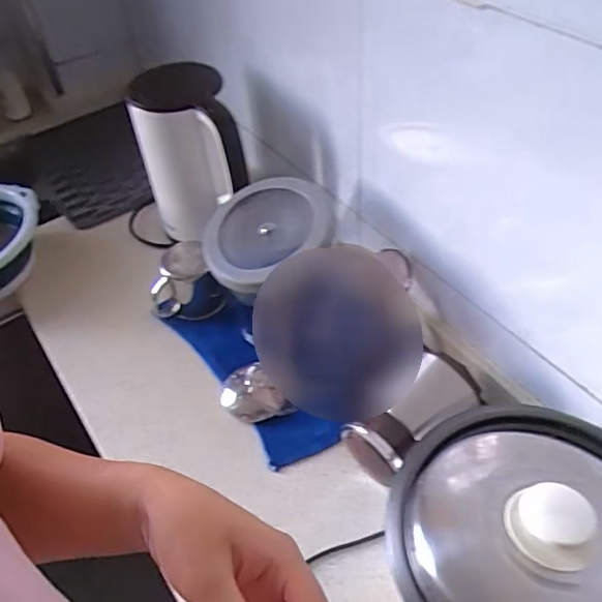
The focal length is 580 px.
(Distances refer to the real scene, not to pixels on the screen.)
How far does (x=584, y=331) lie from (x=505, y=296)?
0.085 meters

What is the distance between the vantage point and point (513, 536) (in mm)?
437

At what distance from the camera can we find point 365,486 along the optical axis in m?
0.618

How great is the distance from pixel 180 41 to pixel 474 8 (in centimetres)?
63.6

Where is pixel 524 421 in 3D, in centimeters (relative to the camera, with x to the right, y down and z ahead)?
(20.8, 11.2, 53.8)

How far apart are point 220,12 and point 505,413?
2.184 feet

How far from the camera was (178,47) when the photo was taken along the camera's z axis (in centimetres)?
97.3

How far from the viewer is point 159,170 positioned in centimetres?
80.7

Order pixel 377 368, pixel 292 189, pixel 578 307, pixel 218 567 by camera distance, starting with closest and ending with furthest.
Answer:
pixel 218 567 < pixel 578 307 < pixel 377 368 < pixel 292 189

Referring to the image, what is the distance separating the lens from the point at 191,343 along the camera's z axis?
2.512 ft

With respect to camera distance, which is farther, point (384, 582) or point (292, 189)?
point (292, 189)

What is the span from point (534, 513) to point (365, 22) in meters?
0.513

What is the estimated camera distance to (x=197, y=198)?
0.797 metres

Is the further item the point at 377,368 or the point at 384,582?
the point at 377,368

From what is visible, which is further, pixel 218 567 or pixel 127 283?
pixel 127 283

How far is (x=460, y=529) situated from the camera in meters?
0.464

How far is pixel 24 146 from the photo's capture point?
46.50 inches

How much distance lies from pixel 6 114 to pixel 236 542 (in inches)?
46.13

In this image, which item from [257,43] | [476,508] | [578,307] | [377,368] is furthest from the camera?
[257,43]

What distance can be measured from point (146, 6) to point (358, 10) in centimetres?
49.9

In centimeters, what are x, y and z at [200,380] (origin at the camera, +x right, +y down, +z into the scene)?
(-12.7, 10.0, 73.0)

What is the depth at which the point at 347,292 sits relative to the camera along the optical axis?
0.634 m

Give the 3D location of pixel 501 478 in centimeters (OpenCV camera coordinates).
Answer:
(16.7, 14.8, 48.4)
